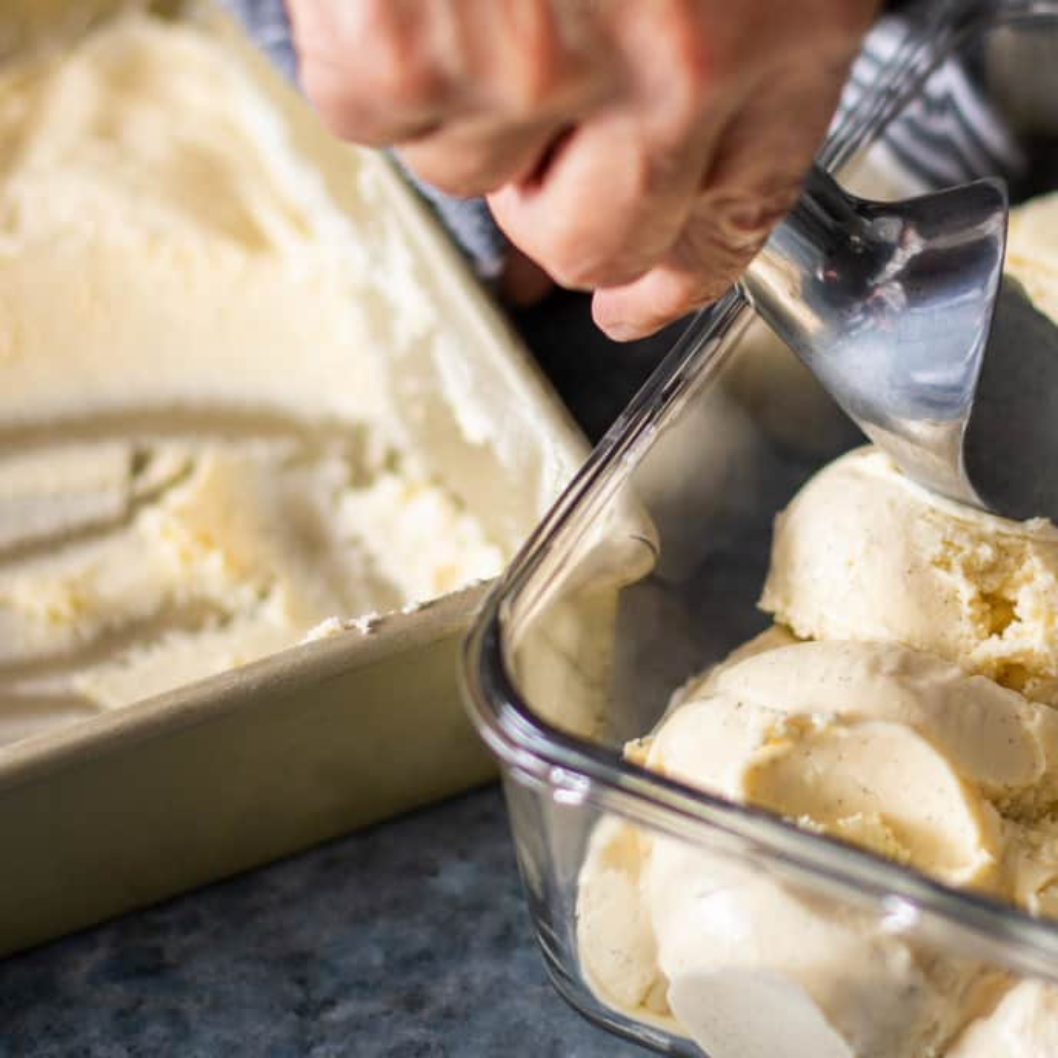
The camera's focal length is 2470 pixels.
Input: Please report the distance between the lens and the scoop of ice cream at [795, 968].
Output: 417 mm
